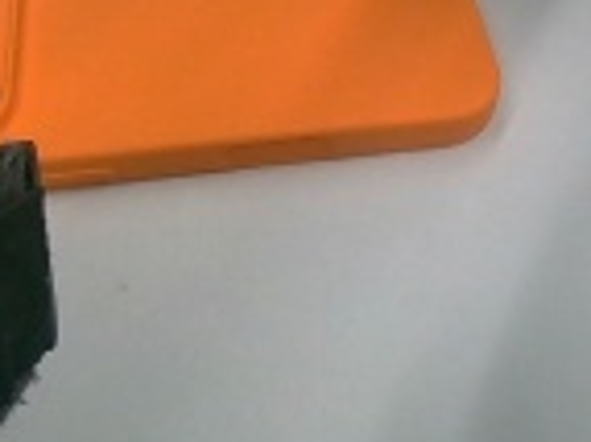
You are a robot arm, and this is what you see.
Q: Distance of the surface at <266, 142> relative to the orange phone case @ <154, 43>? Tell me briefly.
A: Close to 3.6 centimeters.
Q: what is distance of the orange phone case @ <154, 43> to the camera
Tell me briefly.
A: That's 20.1 centimeters.
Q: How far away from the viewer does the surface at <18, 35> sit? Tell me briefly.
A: Roughly 20.1 centimeters.
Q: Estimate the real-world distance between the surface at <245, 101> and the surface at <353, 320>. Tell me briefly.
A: 5.2 centimeters or so.
